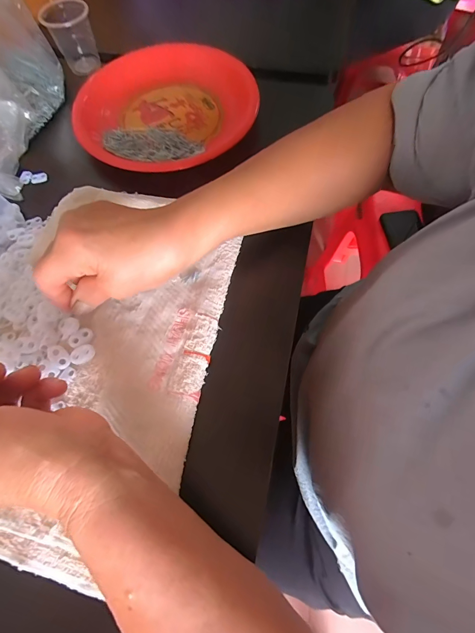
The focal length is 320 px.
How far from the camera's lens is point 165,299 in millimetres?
315

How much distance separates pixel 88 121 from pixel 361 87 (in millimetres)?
1208

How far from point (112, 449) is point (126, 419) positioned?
0.243 feet

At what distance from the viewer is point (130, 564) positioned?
17.2cm

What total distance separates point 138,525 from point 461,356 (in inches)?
8.18

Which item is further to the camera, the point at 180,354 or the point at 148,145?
the point at 148,145

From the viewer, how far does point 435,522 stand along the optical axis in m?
0.177

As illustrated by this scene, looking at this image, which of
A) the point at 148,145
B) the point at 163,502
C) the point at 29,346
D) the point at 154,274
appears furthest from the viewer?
the point at 148,145

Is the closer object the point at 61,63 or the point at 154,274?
the point at 154,274

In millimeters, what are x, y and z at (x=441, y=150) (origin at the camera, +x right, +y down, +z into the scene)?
(146, -119, 231)

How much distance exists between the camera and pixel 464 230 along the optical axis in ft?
0.690

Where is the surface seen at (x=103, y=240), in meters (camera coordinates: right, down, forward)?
(-0.089, -0.051, 0.214)

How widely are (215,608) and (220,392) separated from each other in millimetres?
216

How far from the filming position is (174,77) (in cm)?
44.2

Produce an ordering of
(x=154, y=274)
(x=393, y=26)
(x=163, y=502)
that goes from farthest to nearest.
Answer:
1. (x=393, y=26)
2. (x=154, y=274)
3. (x=163, y=502)

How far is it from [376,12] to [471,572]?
126.8 cm

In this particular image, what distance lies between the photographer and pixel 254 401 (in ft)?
1.253

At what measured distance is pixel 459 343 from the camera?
0.624ft

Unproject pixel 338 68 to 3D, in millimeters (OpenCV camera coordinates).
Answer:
(339, -838, 1085)

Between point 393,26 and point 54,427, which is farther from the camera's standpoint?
point 393,26

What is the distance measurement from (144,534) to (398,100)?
35.6 cm

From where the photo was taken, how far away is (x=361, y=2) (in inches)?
35.81

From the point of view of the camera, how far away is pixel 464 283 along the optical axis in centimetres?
19.6
